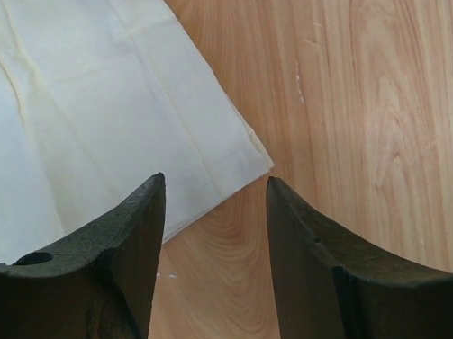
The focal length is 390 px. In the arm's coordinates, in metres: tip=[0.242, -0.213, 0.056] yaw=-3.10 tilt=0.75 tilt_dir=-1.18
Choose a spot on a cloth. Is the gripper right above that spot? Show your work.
Cloth: pixel (49, 71)
Going straight down, the gripper lands at: (244, 156)
Offset right in the picture ≈ -0.103 m
Offset up in the picture ≈ 0.039 m
Picture right, in the arm's axes = (cos(yaw), sin(yaw)) = (cos(-3.10), sin(-3.10)) = (-0.999, -0.042)
Picture up, in the arm's axes = (-sin(yaw), cos(yaw)) = (0.042, -0.999)
Move = offset right × picture right + offset up × picture up = -0.103 × (-0.999, -0.042) + 0.039 × (0.042, -0.999) = (0.105, -0.035) m
Target = tip + move = (0.242, -0.213) + (0.105, -0.035) = (0.347, -0.248) m
Distance to move = √(0.105² + (-0.035)²) = 0.111 m
Lined up (within 0.02 m)? 0.111 ≥ 0.02, so no
